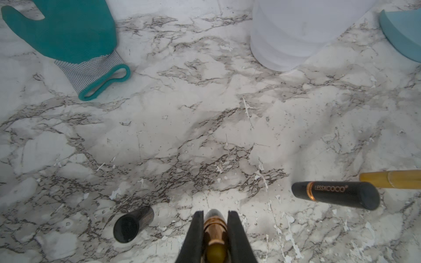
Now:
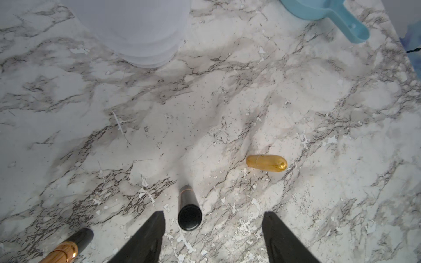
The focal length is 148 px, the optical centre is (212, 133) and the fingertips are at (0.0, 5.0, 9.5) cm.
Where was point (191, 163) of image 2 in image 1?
[304, 162]
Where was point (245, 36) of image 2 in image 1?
[357, 63]
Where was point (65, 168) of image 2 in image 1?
[200, 132]
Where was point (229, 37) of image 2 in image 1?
[343, 61]
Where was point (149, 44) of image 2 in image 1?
[312, 43]
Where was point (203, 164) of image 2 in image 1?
[315, 167]
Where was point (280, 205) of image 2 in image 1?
[399, 242]
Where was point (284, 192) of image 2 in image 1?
[403, 228]
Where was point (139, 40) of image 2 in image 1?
[313, 37]
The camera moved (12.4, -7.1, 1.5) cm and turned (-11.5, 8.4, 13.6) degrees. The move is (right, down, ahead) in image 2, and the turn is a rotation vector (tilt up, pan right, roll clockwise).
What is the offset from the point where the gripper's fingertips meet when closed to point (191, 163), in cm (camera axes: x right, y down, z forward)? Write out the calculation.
Same point in image 1: (304, 162)
Lens distortion: small
Without the rotation = (304, 162) rotated by (11.5, -8.4, -13.6) degrees = (276, 113)
Parallax in x = 276 - 191 = 85 px
Pixels from centre = 276 - 212 = 64 px
Depth = (focal length · move right - pixels from centre · move ahead) / parallax = (148 · 12.4 - 64 · 1.5) / 85 = (1835.2 - 96) / 85 = 1739.2 / 85 = 20.5 cm
Right of the camera ≈ -3.0 cm
Down from the camera ≈ 3.9 cm
From the fingertips = (right, down, depth) - fingertips = (-3.0, 3.9, 20.5) - (0.0, 5.0, 9.5) = (-3.0, -1.1, 11.0) cm
Is that point where the fingertips would close? no
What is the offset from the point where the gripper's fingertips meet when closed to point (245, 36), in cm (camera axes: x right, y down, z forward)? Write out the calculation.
Same point in image 1: (357, 63)
Lens distortion: small
Without the rotation = (357, 63) rotated by (11.5, -8.4, -13.6) degrees = (313, 2)
Parallax in x = 313 - 245 = 68 px
Pixels from centre = 313 - 212 = 101 px
Depth = (focal length · move right - pixels from centre · move ahead) / parallax = (148 · 12.4 - 101 · 1.5) / 68 = (1835.2 - 151.5) / 68 = 1683.7 / 68 = 24.8 cm
Right of the camera ≈ 5.5 cm
Down from the camera ≈ -15.3 cm
From the fingertips = (right, down, depth) - fingertips = (5.5, -15.3, 24.8) - (0.0, 5.0, 9.5) = (5.5, -20.3, 15.3) cm
Is that point where the fingertips would close? no
